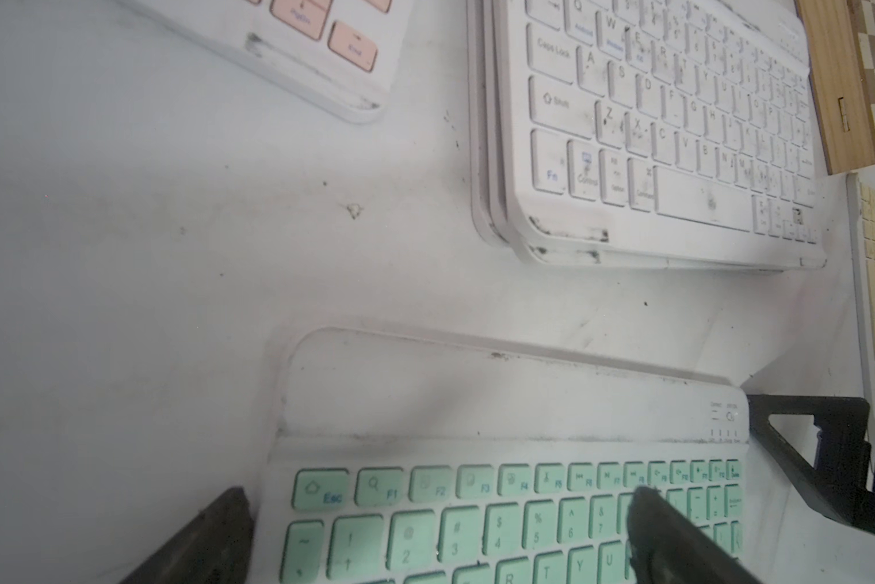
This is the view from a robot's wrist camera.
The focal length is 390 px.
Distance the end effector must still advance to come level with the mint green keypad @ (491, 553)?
15mm
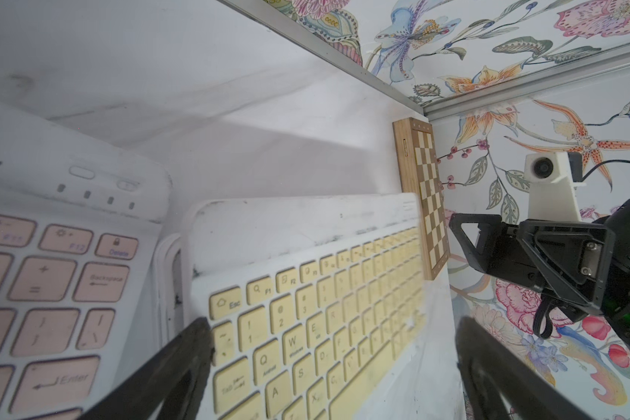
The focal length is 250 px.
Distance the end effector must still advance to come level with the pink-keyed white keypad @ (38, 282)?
7mm
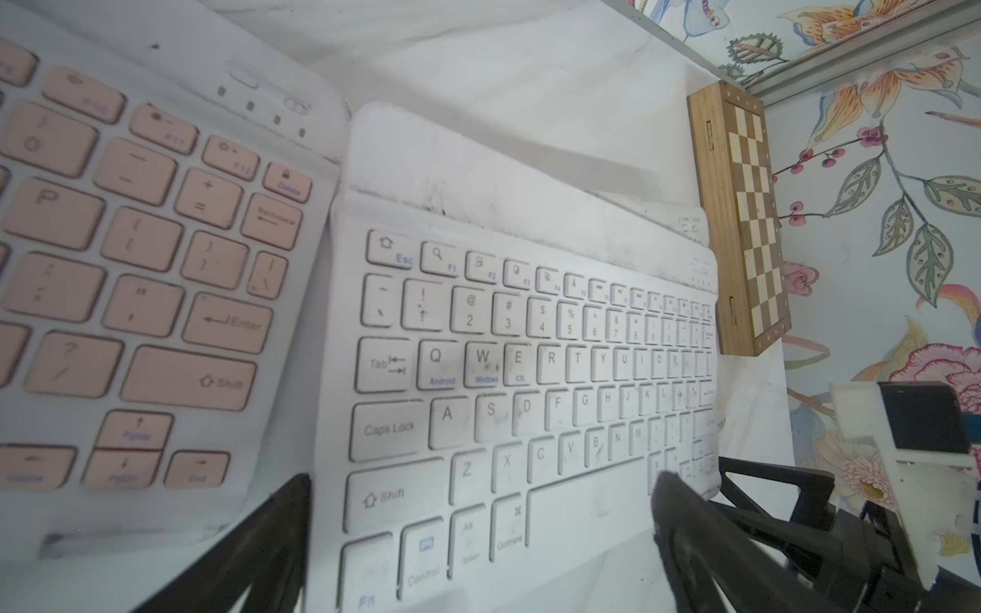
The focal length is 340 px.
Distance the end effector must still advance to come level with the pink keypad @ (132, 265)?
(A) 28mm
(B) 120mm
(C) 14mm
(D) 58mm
A
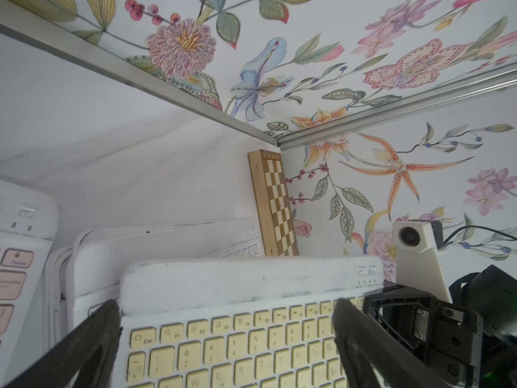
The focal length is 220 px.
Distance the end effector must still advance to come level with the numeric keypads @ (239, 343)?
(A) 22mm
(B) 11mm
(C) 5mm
A
